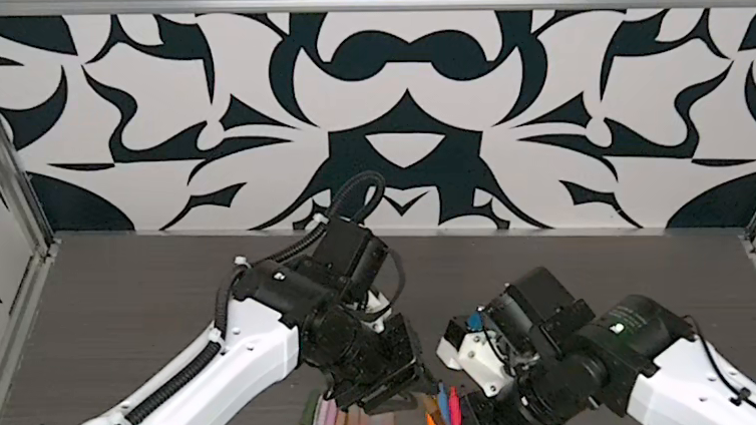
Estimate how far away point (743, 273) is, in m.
1.220
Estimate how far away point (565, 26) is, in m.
1.006
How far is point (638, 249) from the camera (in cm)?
126.6
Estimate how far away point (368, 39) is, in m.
1.006
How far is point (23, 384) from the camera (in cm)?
107.1
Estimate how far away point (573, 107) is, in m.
1.102
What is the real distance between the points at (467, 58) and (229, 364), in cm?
66.8
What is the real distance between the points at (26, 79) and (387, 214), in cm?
56.4
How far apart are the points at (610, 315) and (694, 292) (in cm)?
70.8
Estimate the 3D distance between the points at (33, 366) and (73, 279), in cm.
20.4
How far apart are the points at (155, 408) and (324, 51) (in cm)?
68.1
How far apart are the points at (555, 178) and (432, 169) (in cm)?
19.9
